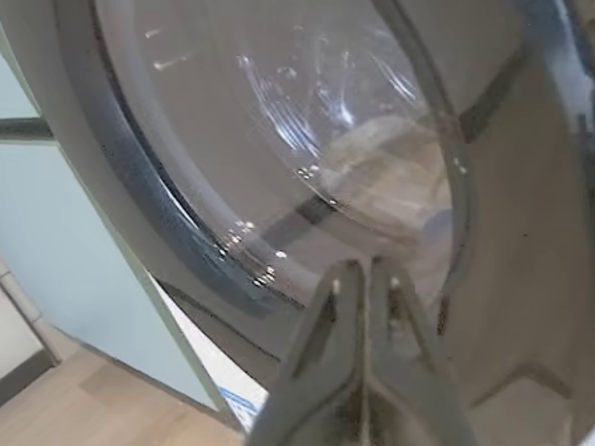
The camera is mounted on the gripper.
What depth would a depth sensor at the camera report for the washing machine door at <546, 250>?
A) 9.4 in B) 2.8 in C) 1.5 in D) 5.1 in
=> A
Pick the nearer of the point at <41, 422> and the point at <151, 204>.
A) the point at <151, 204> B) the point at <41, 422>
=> A
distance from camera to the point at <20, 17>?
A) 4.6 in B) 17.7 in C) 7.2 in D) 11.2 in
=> B
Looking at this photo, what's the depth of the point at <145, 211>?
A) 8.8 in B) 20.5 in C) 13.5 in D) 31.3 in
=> B
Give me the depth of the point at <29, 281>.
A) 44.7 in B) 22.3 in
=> A
